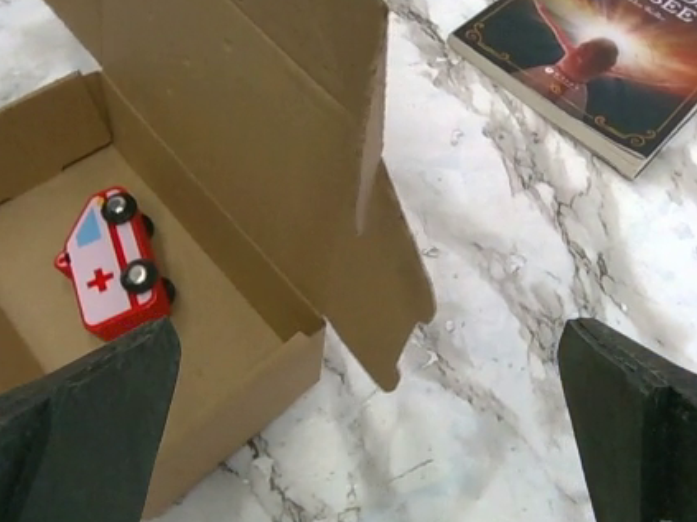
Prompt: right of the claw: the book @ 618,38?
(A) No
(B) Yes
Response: B

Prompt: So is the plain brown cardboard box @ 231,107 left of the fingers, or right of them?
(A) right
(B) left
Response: B

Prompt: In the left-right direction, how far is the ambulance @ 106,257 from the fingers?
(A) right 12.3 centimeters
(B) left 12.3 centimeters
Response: B

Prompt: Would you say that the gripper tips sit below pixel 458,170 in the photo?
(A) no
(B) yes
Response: B

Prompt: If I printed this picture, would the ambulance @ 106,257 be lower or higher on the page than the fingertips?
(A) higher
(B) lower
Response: A

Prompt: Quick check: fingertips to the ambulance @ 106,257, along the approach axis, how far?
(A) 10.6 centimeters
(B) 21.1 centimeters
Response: A

